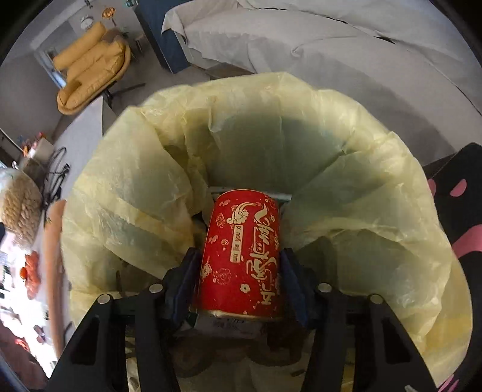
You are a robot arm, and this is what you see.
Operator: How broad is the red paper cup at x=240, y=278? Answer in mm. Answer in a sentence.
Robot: The red paper cup at x=240, y=278 is roughly 44 millimetres across.
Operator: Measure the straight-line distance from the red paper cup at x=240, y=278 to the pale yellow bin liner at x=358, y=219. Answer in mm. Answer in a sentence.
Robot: The segment joining the red paper cup at x=240, y=278 and the pale yellow bin liner at x=358, y=219 has a length of 73 millimetres.
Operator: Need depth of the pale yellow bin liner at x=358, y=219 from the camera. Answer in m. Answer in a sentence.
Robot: The z-distance from the camera to the pale yellow bin liner at x=358, y=219 is 0.089 metres.
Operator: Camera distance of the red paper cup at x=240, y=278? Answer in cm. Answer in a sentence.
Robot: From the viewpoint of this photo, the red paper cup at x=240, y=278 is 8.9 centimetres away.
